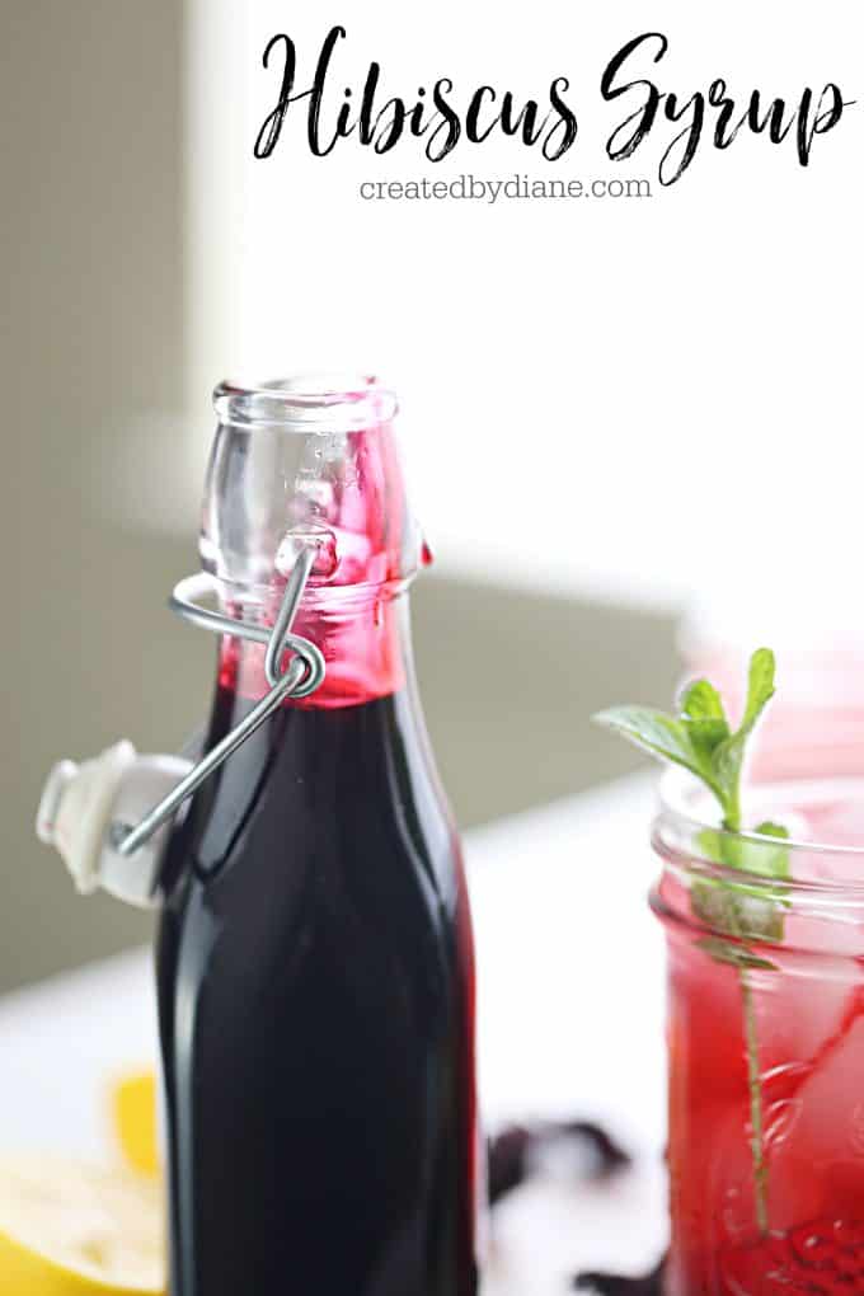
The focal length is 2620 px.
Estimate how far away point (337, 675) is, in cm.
47.9
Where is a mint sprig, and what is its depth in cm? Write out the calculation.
Pixel: (729, 850)
Edge pixels: (699, 679), (766, 1229)
Span in the image = √((766 − 699)² + (1229 − 679)²) = 554 px
Actual span ≈ 10.2 cm
Depth = focal length × actual span / span in the image = 2620 × 10.2 / 554 = 48.2 cm
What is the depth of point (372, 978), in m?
0.48
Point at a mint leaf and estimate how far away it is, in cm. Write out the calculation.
Pixel: (740, 737)
Edge pixels: (728, 826), (768, 648)
Span in the image = √((768 − 728)² + (826 − 648)²) = 182 px
Actual span ≈ 3.3 cm
Depth = focal length × actual span / span in the image = 2620 × 3.3 / 182 = 47.5 cm
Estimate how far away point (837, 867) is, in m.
0.47
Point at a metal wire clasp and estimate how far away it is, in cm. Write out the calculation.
Pixel: (280, 682)
Edge pixels: (127, 855), (311, 544)
Span in the image = √((311 − 127)² + (855 − 544)²) = 361 px
Actual span ≈ 6.4 cm
Depth = focal length × actual span / span in the image = 2620 × 6.4 / 361 = 46.4 cm
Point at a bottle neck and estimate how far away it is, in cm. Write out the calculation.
Pixel: (343, 646)
Edge pixels: (219, 679), (408, 628)
Span in the image = √((408 − 219)² + (679 − 628)²) = 196 px
Actual span ≈ 3.6 cm
Depth = focal length × actual span / span in the image = 2620 × 3.6 / 196 = 48.1 cm
